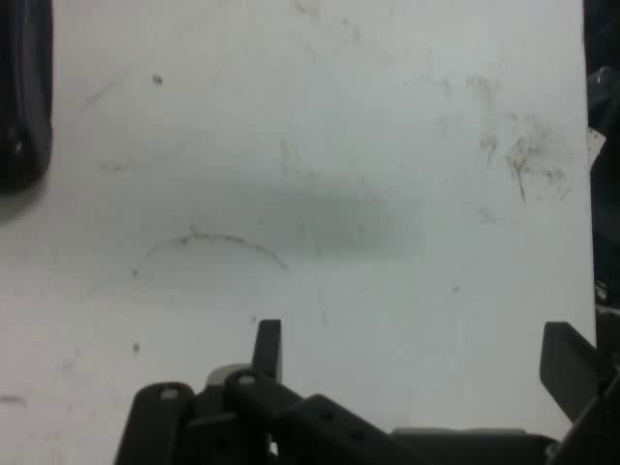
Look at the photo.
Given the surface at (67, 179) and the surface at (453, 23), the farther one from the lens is the surface at (453, 23).
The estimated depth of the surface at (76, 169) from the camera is 295 mm.
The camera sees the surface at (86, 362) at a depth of 287 mm.
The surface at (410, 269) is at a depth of 319 mm.
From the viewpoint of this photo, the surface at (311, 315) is 305 mm away.
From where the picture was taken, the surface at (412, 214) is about 322 mm away.
